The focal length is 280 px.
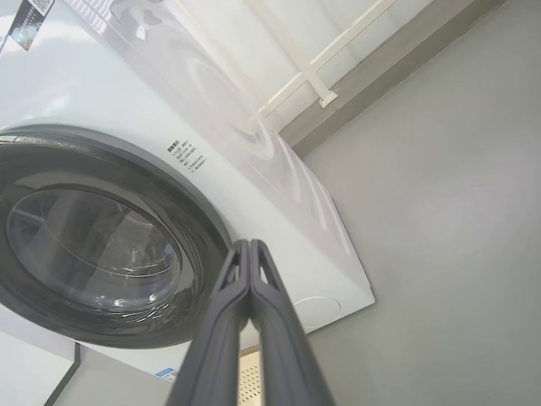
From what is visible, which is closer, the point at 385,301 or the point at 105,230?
the point at 105,230

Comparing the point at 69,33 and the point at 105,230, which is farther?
the point at 105,230

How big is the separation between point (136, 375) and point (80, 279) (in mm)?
723

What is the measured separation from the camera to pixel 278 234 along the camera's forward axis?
0.445 m

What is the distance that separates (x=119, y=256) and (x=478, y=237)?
693 millimetres

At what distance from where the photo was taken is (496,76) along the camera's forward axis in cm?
81.0

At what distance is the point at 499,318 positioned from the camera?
44.0cm

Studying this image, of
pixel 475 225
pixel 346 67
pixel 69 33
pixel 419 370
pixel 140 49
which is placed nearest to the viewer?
pixel 69 33

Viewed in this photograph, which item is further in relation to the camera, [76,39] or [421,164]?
[421,164]

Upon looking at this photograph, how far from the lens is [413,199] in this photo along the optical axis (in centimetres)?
71.9

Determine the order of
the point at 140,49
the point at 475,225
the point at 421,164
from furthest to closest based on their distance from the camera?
the point at 421,164 → the point at 475,225 → the point at 140,49

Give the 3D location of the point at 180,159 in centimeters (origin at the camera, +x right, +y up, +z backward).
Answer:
(-12.1, 5.8, -36.5)

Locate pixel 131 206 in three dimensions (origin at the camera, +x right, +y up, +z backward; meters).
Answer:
(-0.203, -0.004, -0.385)

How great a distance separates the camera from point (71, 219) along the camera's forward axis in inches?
16.99

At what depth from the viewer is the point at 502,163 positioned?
2.045 feet

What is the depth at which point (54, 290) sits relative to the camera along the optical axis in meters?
0.500

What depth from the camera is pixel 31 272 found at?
467 millimetres

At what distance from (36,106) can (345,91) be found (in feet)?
3.756

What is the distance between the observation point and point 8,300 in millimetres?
448

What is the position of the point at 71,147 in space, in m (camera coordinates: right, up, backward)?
(-0.235, 0.066, -0.306)

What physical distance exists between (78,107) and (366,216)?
0.694m

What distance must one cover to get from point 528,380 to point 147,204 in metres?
0.573

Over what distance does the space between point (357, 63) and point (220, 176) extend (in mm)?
1196
